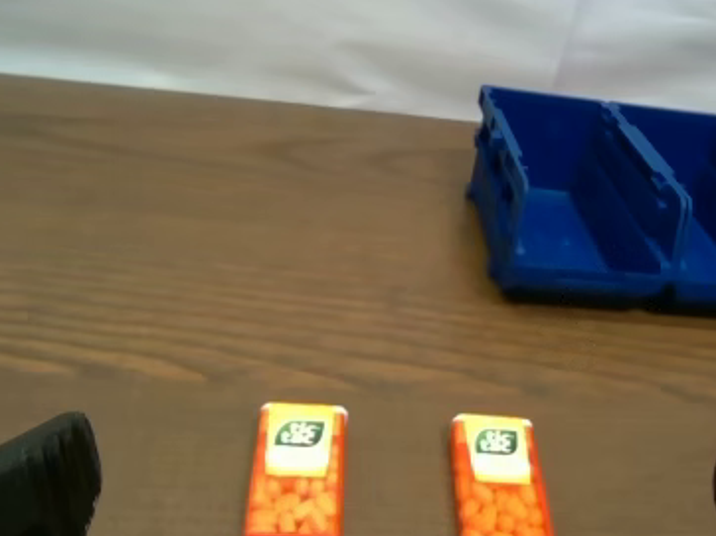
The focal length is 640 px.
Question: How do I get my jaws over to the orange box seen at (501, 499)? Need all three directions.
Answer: 3.7 cm to the right, then 14.7 cm down, then 11.8 cm forward

